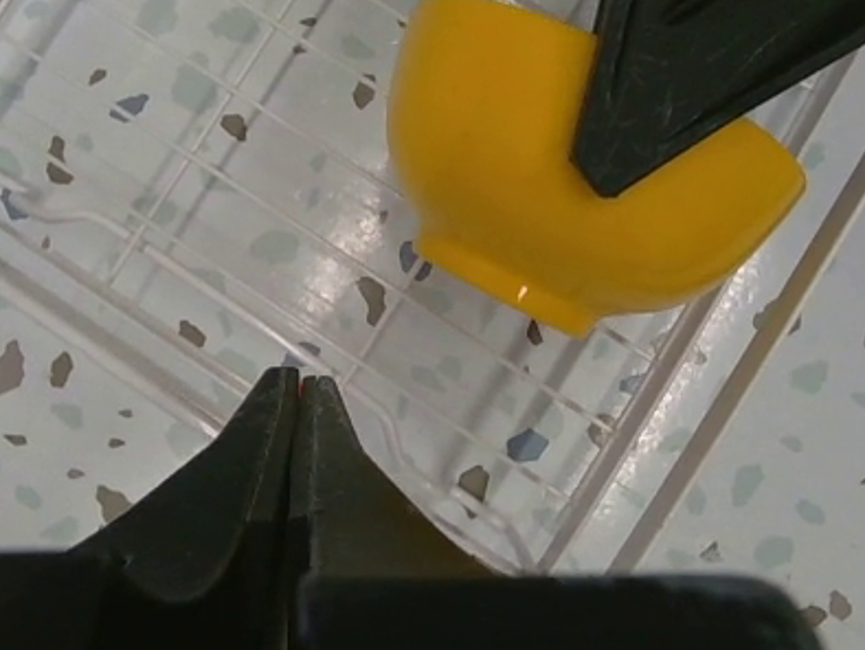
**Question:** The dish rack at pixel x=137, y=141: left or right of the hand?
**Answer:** left

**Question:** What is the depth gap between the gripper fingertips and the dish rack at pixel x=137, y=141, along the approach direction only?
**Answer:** 17.5 cm

